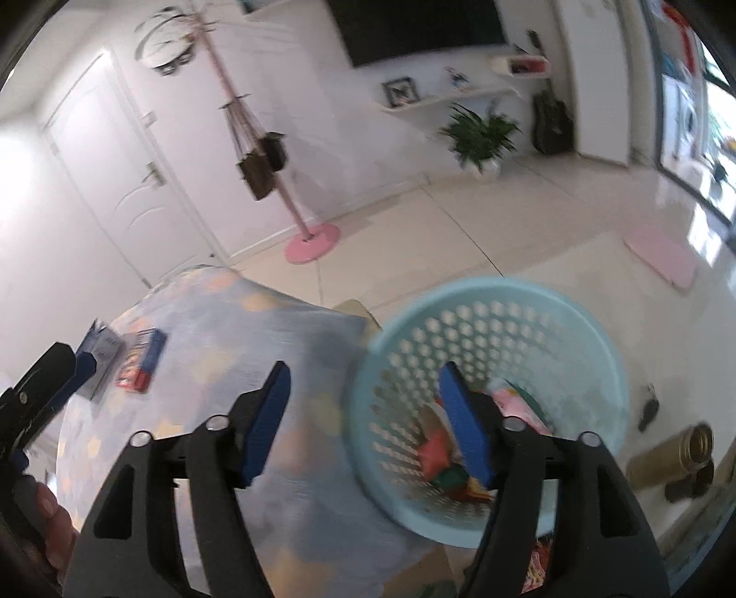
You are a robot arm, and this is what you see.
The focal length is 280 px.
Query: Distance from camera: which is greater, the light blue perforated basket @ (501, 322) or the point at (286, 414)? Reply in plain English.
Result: The light blue perforated basket @ (501, 322), I'd say.
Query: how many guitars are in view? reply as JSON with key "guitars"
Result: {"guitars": 1}
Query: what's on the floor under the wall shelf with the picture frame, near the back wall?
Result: A green potted plant is on the floor there.
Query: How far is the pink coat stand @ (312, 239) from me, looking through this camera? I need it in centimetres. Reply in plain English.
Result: Estimated at 176 cm.
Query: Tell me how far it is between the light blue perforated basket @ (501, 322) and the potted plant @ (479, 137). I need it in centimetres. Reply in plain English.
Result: Around 146 cm, point to point.
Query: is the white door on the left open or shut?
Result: The white door is shut.
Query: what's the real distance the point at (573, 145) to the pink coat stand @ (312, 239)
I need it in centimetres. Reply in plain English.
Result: Straight line: 218 cm.
